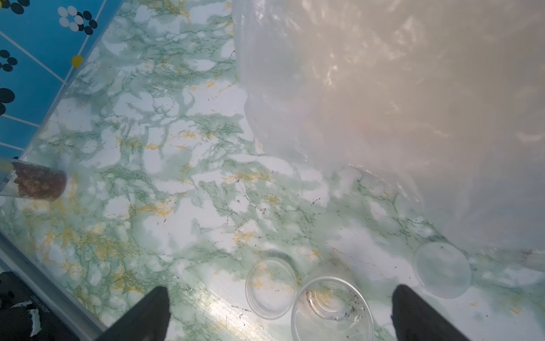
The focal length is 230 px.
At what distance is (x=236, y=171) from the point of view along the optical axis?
13.86 inches

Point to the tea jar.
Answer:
(2, 180)

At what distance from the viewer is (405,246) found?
284 mm

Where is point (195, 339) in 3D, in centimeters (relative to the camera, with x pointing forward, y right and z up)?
(30.4, -10.0, -20.5)

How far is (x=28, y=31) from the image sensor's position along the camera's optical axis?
1.490 ft

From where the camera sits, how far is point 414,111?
8.4cm

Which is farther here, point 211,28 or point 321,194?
point 211,28

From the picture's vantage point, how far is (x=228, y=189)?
1.140ft

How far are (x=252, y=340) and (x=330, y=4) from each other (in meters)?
0.332

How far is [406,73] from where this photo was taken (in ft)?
0.257

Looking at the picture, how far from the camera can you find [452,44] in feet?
0.223

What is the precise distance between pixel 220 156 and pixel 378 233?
0.808 ft

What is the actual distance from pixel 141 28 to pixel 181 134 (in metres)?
0.261

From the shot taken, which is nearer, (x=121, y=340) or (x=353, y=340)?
(x=121, y=340)

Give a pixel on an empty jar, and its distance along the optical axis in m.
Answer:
(331, 327), 0.278 m

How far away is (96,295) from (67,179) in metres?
0.200

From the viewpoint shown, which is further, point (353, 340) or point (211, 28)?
point (211, 28)

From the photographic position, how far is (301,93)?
0.357 feet

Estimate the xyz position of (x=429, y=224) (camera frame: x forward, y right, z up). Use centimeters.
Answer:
(28.5, 19.4, -6.2)
